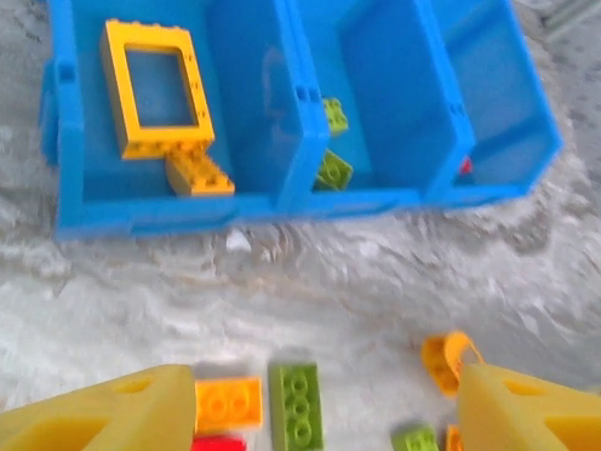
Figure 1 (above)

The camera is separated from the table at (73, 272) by 13 in.
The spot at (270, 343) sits 15 in from the camera.
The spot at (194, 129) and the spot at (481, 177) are 14 in apart.
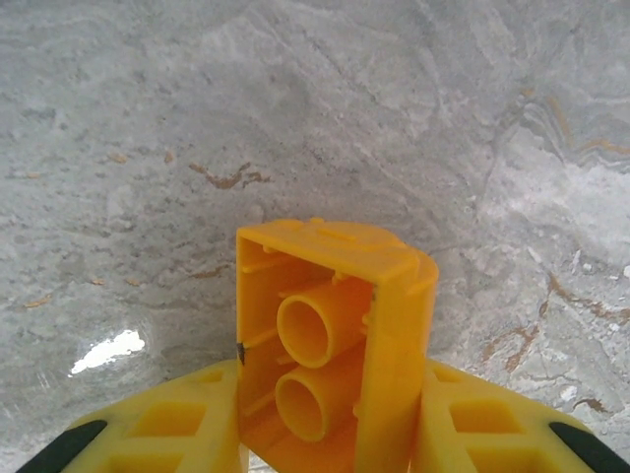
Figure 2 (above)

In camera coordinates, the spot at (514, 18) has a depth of 3 in.
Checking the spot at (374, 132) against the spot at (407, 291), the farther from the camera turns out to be the spot at (374, 132).
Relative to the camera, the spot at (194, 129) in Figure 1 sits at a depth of 14 in.
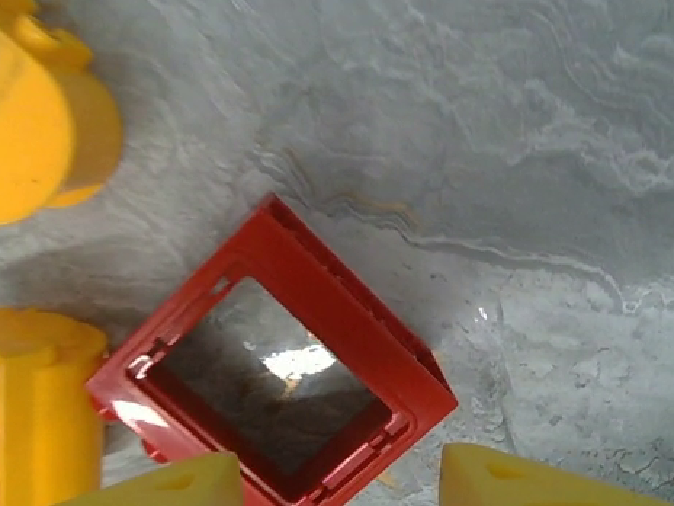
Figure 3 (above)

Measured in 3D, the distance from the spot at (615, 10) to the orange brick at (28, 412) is 7 in.
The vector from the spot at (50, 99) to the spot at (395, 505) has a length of 6 in.
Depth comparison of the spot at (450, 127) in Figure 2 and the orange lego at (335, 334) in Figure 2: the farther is the spot at (450, 127) in Figure 2.
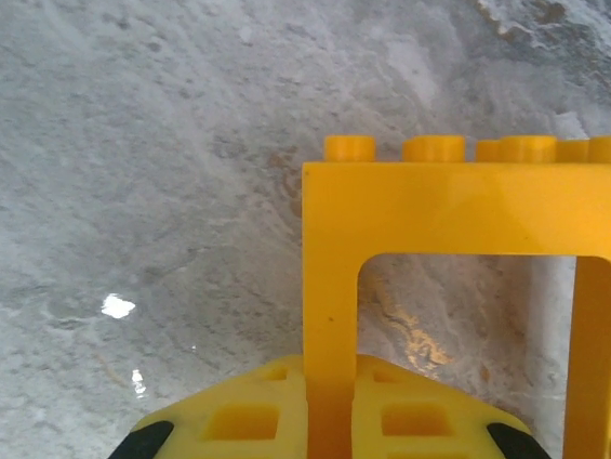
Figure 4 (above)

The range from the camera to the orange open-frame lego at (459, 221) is 3 in.
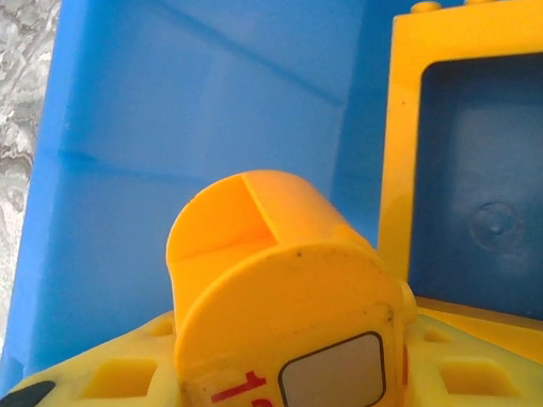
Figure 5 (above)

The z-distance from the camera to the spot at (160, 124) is 4 in.
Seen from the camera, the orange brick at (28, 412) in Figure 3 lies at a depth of 5 in.
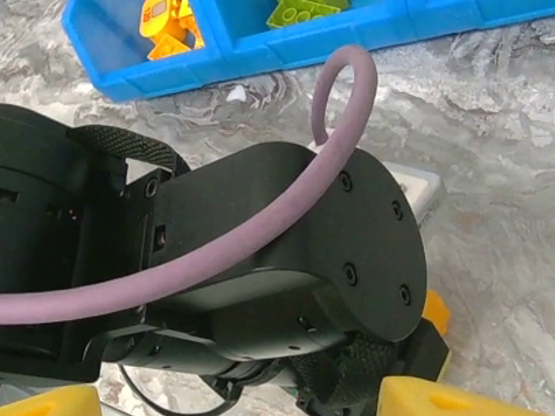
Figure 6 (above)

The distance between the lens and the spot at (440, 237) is 14 in.
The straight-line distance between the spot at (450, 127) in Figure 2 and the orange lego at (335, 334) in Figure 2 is 2 in.
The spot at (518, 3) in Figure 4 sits 4 in from the camera.
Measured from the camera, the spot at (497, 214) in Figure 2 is 4 in away.
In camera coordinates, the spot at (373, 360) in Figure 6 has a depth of 9 in.
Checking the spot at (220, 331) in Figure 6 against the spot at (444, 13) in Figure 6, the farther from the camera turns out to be the spot at (444, 13) in Figure 6.
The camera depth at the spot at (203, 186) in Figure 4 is 4 in.
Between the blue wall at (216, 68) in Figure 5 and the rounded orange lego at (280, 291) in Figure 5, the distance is 3 in.
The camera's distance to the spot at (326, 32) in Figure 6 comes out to 16 in.
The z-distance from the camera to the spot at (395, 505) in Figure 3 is 7 in.
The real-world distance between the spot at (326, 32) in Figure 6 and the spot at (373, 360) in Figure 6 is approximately 10 in.
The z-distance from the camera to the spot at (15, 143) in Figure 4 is 4 in.
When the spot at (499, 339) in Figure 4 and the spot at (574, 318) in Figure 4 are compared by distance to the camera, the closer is the spot at (574, 318) in Figure 4.
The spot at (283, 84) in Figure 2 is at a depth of 3 in.
